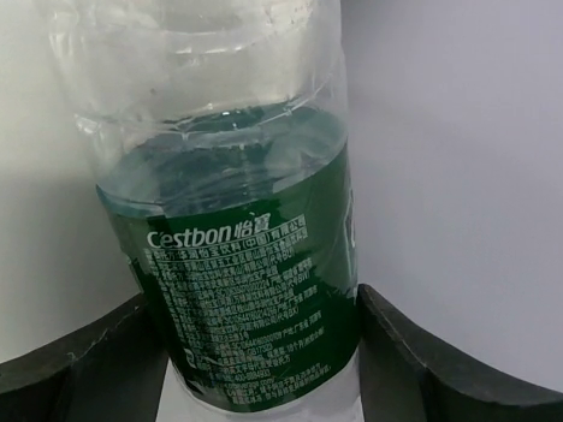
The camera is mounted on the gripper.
Input: which one closer to camera, the point at 99,251 or the point at 371,245?
Output: The point at 99,251.
Input: In this picture, how far from the camera is the point at 386,397? (Unit: millimetres) Spell it out.
Output: Ninety-five millimetres.
Input: How far does the camera sit from the point at 522,226? (Unit: millimetres) Spell it out.
Output: One hundred sixty-one millimetres.
Input: What's the z-distance of the point at 523,129 from the camera? (Unit: millimetres) Spell it out.
Output: One hundred sixty-three millimetres.
Input: Compare the point at 531,314 with the point at 335,237: which one is closer to the camera?
Output: The point at 335,237.
Input: How much is the distance from the point at 99,251 to the point at 522,226? (Unit: millimetres) Spell it out.
Output: One hundred thirty-eight millimetres.
